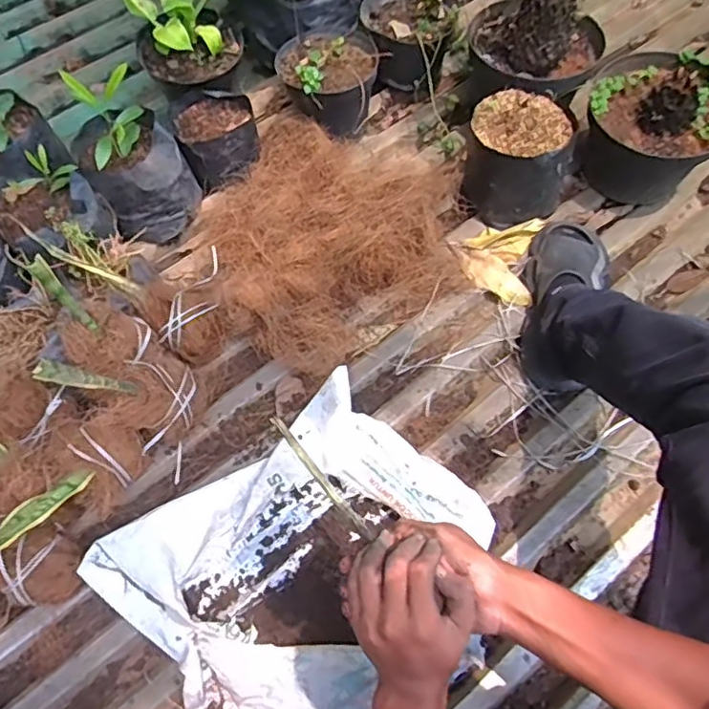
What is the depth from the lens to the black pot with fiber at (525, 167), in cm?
93.3
